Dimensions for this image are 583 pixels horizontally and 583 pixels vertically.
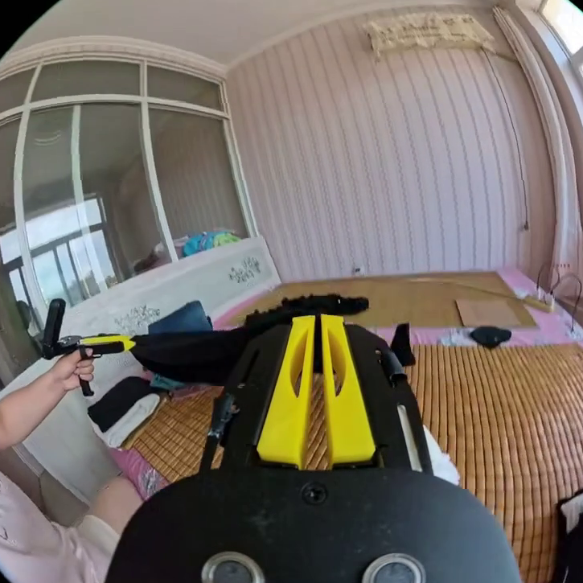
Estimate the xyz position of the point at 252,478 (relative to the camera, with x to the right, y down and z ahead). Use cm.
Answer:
(-1.1, 4.5, 4.3)

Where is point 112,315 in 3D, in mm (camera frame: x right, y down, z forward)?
(-1030, 107, 1058)

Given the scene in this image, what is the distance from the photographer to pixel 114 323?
106.0 cm

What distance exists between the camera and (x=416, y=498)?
0.033 metres

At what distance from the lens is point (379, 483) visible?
0.126 feet

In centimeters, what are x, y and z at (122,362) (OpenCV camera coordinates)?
(-97.3, 36.8, 104.0)

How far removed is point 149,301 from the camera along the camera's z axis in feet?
4.161

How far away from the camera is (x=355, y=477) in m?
0.041

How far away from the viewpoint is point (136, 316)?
117.7 cm

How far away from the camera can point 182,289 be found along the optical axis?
1.488 metres

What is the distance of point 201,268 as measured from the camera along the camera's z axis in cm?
164.4

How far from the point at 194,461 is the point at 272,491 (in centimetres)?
82.1

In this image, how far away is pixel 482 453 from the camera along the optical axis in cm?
33.5

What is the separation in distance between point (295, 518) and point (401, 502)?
25mm

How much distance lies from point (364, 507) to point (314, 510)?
12mm
